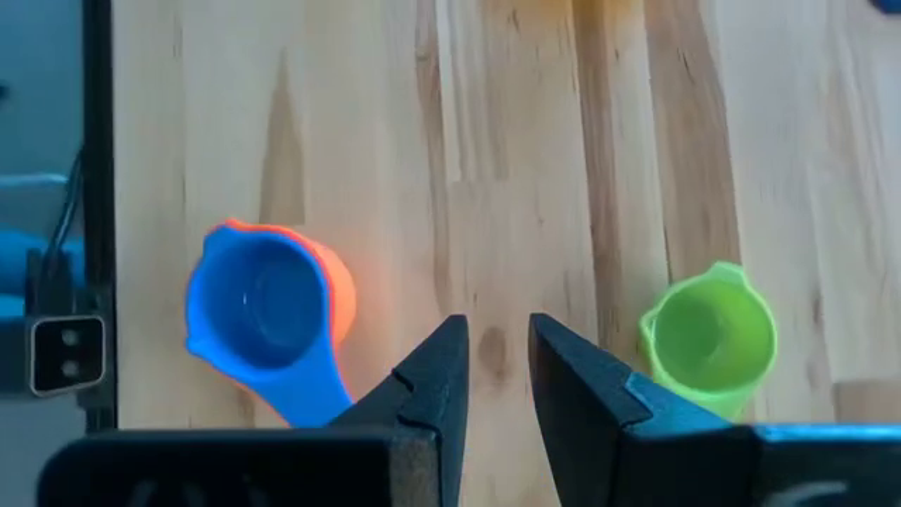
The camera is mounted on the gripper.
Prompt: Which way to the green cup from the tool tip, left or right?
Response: right

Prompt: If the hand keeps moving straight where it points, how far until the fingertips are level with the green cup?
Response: 5.5 inches

